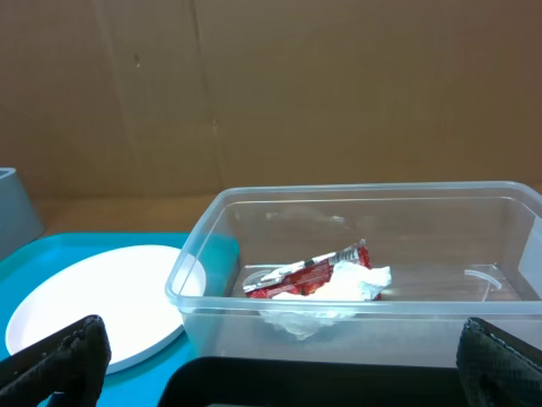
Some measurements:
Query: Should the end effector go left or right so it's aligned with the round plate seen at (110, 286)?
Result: left
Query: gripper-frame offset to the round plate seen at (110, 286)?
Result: 195 mm to the left / 187 mm down / 262 mm forward
